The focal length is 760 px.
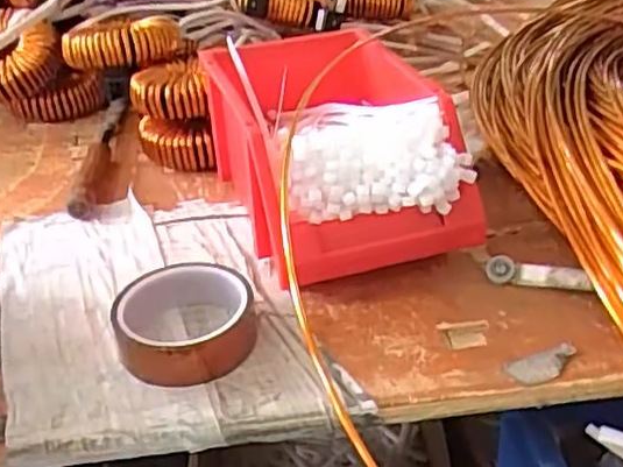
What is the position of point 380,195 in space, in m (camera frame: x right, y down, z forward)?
(0.047, -0.026, 0.522)

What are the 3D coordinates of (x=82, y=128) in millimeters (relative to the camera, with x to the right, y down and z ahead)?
(-242, -110, 817)

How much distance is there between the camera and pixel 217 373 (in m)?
0.494

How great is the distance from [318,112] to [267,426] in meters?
0.298

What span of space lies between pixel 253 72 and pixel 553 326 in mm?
358

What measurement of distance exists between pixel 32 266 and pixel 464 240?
1.108 feet

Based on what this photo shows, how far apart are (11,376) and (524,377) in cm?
32.8

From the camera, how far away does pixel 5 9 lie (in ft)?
2.699

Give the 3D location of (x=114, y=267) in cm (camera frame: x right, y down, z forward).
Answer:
(-15.6, 2.7, 60.8)

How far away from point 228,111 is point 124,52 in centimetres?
18.5

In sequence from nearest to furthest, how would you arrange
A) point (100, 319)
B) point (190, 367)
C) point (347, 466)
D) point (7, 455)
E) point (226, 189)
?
point (7, 455), point (190, 367), point (100, 319), point (226, 189), point (347, 466)

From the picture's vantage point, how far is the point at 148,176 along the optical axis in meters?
0.742

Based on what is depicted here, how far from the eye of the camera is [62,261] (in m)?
0.606

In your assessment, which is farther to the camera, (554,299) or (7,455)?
(554,299)

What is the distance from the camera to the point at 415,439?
1.099m

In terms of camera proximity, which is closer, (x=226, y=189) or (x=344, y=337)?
(x=344, y=337)

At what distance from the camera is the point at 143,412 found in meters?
0.461

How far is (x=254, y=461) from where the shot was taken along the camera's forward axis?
3.543 feet

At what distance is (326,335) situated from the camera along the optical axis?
51.8 centimetres

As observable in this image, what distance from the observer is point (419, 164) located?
0.522m

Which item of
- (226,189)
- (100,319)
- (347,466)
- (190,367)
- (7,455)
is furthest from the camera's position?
(347,466)

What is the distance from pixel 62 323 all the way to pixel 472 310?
29.1 centimetres

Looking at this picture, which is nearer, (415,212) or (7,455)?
(7,455)
